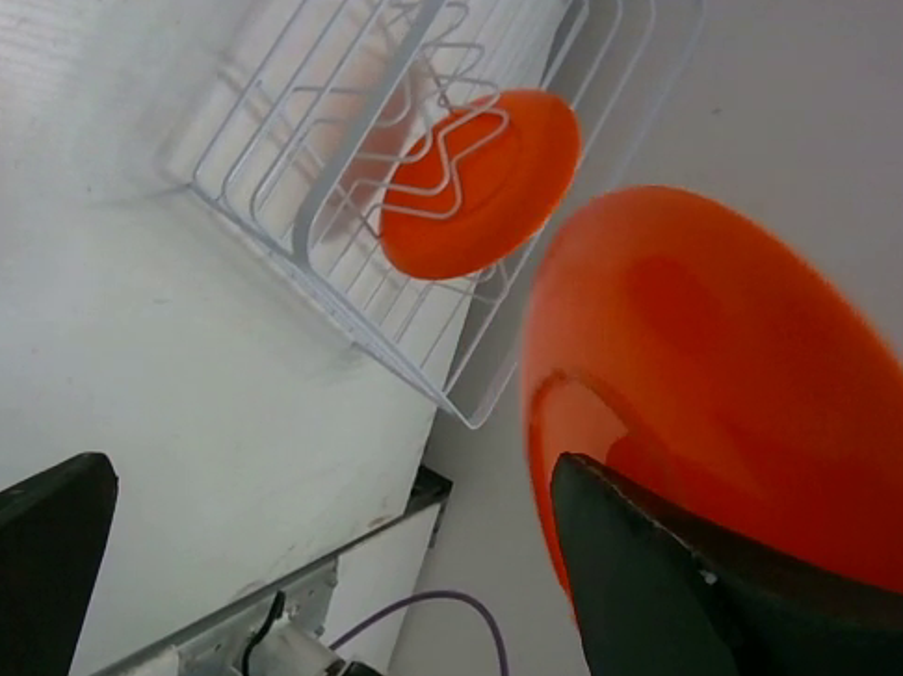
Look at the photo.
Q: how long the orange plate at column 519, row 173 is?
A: Around 14.4 centimeters.
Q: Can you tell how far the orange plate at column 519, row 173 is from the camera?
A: Around 43.6 centimeters.
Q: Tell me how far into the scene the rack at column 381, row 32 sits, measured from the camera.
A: Around 46.3 centimeters.
